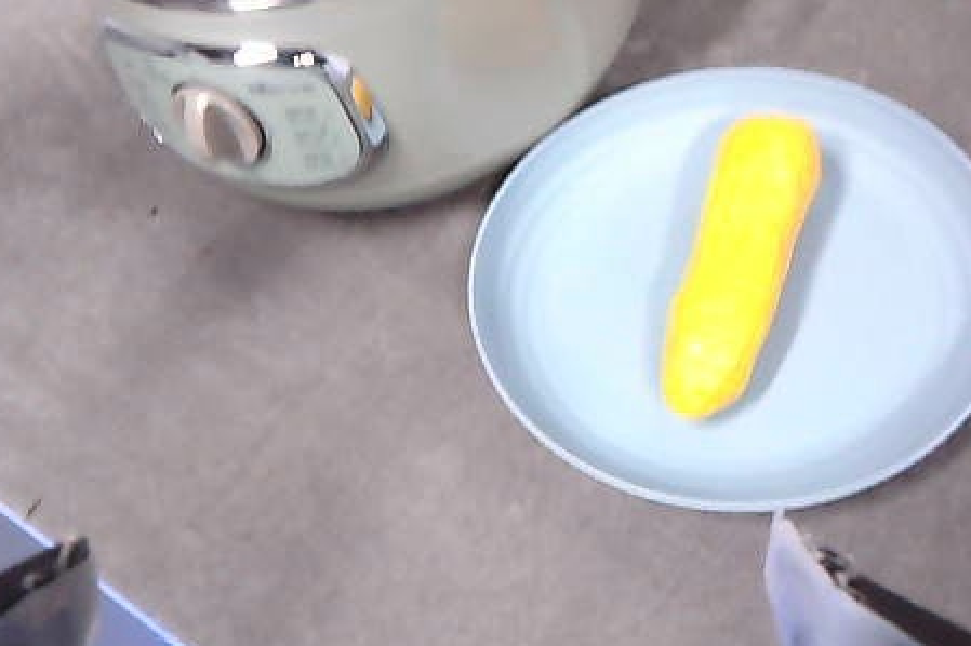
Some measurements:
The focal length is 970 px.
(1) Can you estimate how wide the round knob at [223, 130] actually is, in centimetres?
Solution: 3.8
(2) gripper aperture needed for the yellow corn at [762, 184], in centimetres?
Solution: 3.4
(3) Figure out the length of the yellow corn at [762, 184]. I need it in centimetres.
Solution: 12.4
